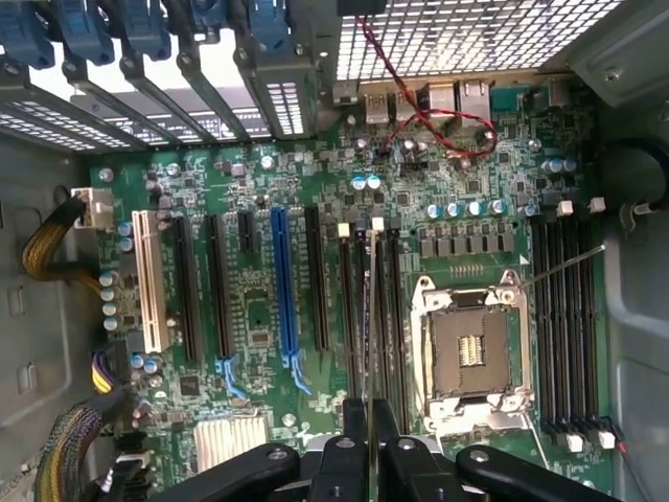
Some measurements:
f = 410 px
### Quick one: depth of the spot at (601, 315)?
Roughly 0.270 meters.

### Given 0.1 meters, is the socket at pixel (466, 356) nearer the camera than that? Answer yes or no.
No.

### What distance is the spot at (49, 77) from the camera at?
Roughly 0.148 meters.

